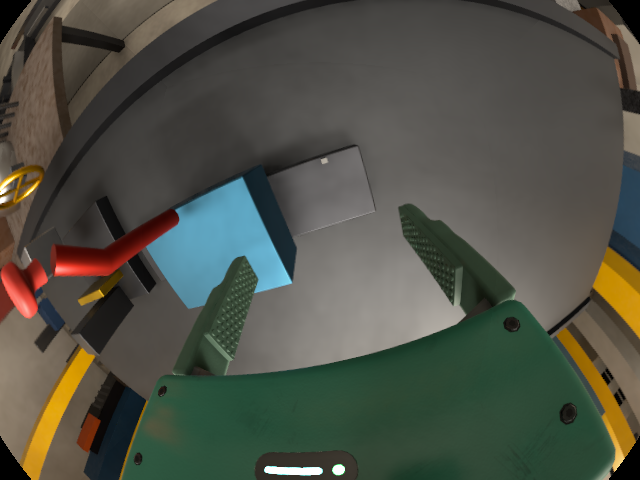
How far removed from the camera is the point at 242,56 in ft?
0.614

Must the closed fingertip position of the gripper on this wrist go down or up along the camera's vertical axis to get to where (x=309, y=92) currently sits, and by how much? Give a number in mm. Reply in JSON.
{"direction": "up", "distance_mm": 166}

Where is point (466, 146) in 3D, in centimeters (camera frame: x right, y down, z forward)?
(19.4, -12.4, 23.8)

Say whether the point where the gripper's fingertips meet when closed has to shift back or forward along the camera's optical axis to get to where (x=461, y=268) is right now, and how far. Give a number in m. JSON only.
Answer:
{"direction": "back", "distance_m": 0.073}

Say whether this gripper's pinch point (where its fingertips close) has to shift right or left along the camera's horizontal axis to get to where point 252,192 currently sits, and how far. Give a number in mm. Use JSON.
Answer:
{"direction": "left", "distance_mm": 58}

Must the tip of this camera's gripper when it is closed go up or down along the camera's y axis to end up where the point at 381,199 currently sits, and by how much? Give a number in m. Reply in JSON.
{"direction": "up", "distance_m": 0.054}

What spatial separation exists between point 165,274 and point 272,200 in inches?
5.74

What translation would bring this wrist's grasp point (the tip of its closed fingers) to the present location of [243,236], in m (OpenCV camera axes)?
(-0.069, -0.007, 0.043)

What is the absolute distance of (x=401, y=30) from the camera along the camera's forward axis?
0.173 metres

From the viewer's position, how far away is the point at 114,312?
0.866 ft

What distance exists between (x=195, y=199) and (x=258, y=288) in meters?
0.104

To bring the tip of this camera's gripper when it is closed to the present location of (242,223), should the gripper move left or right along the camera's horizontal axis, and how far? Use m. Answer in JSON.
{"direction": "left", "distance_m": 0.068}

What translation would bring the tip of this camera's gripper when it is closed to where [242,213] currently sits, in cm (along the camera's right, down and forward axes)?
(-6.7, -2.6, 3.3)

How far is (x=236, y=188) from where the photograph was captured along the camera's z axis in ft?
0.556

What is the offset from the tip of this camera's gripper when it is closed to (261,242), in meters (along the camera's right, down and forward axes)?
(-0.053, -0.002, 0.046)

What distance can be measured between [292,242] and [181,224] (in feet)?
0.409

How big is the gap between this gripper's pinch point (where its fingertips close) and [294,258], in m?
0.106

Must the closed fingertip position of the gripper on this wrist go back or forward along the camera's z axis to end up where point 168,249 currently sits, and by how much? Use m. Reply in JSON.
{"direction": "forward", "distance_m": 0.047}

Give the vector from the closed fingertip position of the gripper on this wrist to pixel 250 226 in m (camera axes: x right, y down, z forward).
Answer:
(-0.061, -0.015, 0.039)

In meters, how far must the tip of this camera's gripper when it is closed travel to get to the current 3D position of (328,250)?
0.157
